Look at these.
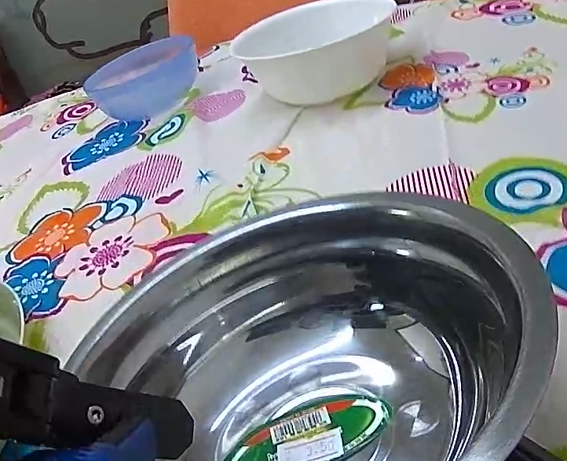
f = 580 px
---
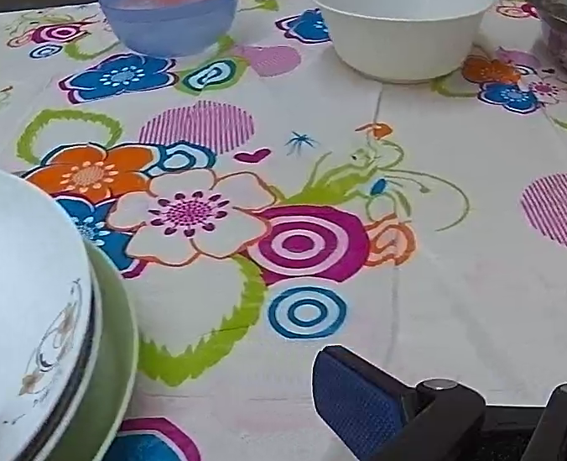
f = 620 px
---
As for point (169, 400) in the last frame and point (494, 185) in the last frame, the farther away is point (494, 185) in the last frame.
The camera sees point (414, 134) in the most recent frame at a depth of 316 mm.
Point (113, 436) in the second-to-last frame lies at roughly 108 mm from the camera.
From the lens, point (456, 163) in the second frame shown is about 293 mm away.
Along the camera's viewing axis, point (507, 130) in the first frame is 289 mm out.
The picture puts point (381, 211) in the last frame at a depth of 265 mm.
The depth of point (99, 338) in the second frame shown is 171 mm.
